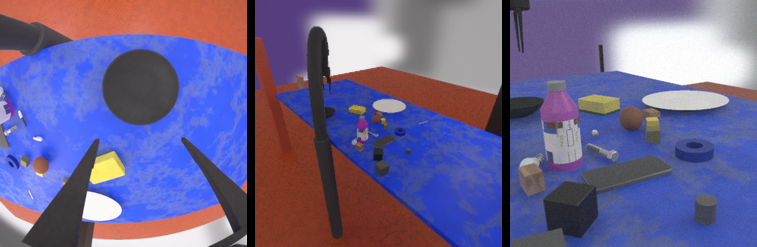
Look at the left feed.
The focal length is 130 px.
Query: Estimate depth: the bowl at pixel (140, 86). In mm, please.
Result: Its depth is about 276mm.
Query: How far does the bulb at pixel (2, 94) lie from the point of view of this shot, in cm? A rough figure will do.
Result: It's about 25cm away.
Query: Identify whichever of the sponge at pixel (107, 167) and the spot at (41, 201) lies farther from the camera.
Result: The spot at (41, 201) is deeper.
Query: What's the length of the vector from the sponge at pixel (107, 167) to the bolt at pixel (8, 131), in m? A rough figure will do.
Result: 0.36m
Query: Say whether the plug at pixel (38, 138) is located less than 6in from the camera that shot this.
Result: no
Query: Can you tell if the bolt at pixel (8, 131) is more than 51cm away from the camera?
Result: no
